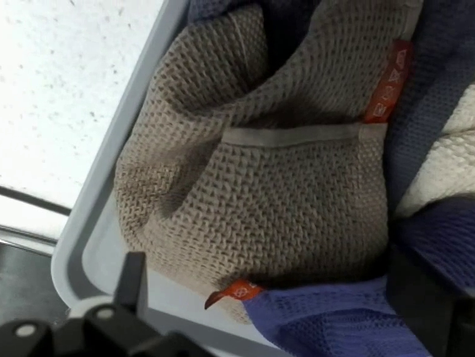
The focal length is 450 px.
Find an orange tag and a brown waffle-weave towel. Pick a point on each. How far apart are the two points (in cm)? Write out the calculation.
Orange tag: at (385, 96), depth ≈ 23.8 cm
Brown waffle-weave towel: at (251, 202), depth ≈ 21.8 cm
Difference across the image ≈ 9.3 cm
Depth difference = 23.8 - 21.8 = 2.0 cm
Distance = √(difference across the image² + depth difference²) = √(9.3² + 2.0²) = 9.5 cm
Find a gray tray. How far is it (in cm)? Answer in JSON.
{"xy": [90, 251], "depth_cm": 33.6}
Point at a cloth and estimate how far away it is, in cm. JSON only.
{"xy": [333, 324], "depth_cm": 26.5}
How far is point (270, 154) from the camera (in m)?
0.211
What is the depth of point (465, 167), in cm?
25.2
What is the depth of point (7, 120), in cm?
28.4
